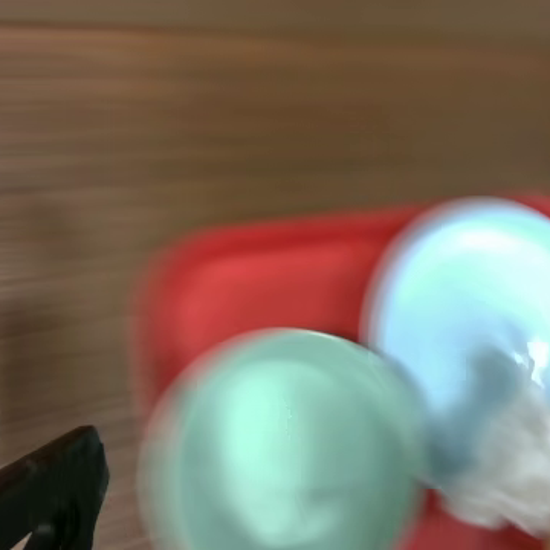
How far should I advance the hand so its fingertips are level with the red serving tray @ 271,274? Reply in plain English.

Projected onto the approach axis, the distance from the fingertips to the red serving tray @ 271,274 comes to 7.1 in.

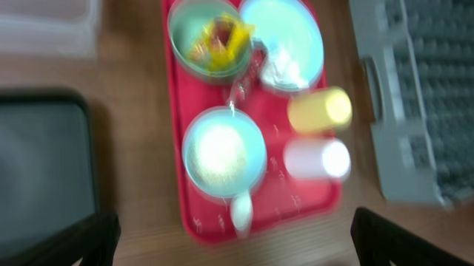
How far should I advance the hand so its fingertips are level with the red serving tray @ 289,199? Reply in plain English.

Projected onto the approach axis, the distance from the fingertips to the red serving tray @ 289,199 comes to 9.8 in.

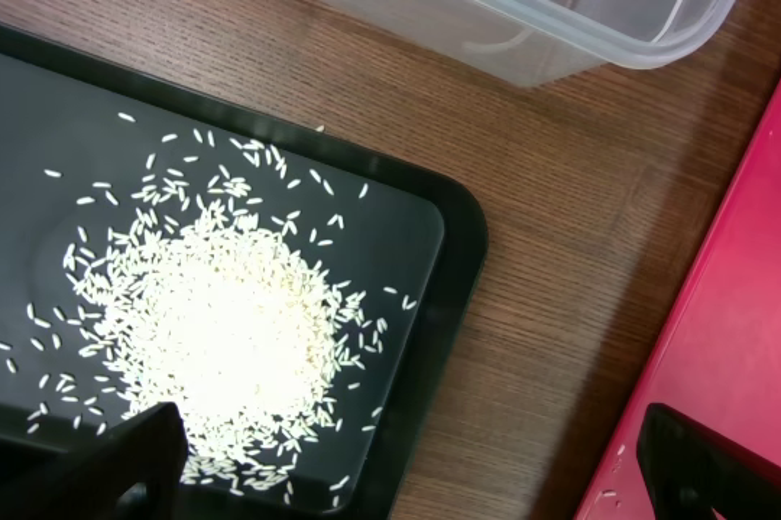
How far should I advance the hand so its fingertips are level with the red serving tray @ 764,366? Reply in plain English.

Projected onto the approach axis, the distance from the fingertips to the red serving tray @ 764,366 comes to 4.9 in.

